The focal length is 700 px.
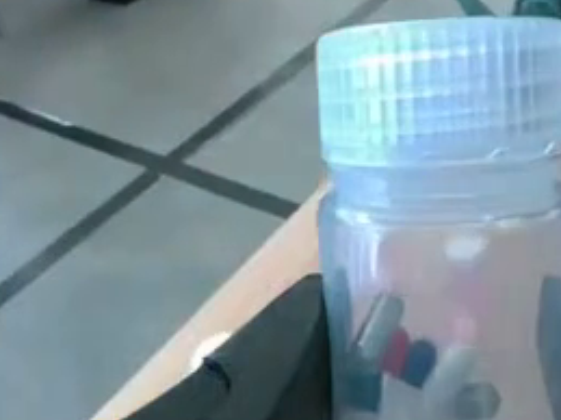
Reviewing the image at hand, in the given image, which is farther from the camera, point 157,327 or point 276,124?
point 276,124

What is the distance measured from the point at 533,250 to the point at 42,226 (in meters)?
2.192

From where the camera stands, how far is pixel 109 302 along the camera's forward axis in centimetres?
186.7

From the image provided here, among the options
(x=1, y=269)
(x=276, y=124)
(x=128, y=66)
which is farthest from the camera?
(x=128, y=66)

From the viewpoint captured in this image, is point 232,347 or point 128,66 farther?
point 128,66

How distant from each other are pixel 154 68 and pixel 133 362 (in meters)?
1.458

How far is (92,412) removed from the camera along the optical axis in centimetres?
161.2

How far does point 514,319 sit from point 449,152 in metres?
0.024

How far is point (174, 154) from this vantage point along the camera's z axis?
91.97 inches

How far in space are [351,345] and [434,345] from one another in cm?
1.1

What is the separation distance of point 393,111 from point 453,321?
28 mm

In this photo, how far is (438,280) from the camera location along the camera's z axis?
0.088 m

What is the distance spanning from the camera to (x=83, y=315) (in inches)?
72.81

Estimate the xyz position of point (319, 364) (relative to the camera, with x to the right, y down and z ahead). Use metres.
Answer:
(0.005, 0.019, 0.086)

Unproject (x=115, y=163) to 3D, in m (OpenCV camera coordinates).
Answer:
(-0.514, -0.151, 2.356)

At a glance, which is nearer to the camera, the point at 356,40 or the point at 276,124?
the point at 356,40

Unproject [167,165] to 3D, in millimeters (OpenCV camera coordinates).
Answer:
(-344, -142, 2299)

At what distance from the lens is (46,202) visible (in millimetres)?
2245

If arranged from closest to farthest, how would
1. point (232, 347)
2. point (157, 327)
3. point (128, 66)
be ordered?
1. point (232, 347)
2. point (157, 327)
3. point (128, 66)

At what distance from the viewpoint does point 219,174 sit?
2.224 m

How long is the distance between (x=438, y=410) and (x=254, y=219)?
1941 millimetres

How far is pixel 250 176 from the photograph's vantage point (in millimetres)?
2191

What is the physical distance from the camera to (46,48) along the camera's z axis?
3092 mm
